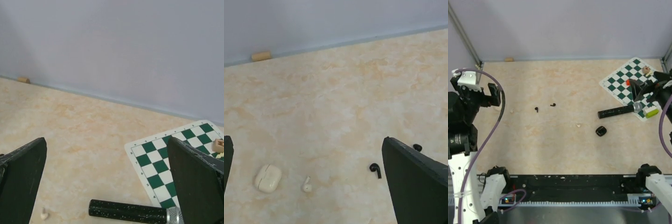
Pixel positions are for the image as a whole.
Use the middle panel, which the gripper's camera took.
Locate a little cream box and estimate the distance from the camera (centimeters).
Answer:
(267, 178), 49.1 centimeters

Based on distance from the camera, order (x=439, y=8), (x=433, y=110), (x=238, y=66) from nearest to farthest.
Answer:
(x=433, y=110), (x=238, y=66), (x=439, y=8)

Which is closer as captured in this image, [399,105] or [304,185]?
[304,185]

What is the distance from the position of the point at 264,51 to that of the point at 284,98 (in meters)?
0.177

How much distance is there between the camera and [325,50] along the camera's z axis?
0.713 metres

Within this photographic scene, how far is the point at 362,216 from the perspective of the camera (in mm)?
475

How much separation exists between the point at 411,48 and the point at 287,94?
351mm

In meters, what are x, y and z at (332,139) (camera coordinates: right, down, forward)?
(-0.009, 0.058, 0.561)

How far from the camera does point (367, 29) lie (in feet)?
2.400

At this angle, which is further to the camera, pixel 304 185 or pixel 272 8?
pixel 272 8

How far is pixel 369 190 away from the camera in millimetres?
502

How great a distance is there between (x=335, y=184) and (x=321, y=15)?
16.39 inches

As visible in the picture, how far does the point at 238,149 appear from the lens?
54.6cm

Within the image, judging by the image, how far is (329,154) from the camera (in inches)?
21.35

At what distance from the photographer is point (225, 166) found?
13.3cm

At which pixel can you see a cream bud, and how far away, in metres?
(307,184), 0.498 metres

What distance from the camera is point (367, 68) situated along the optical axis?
26.54 inches

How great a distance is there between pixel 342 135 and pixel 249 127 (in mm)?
209

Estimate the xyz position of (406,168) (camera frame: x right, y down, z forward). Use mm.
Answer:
(30, 24, 116)
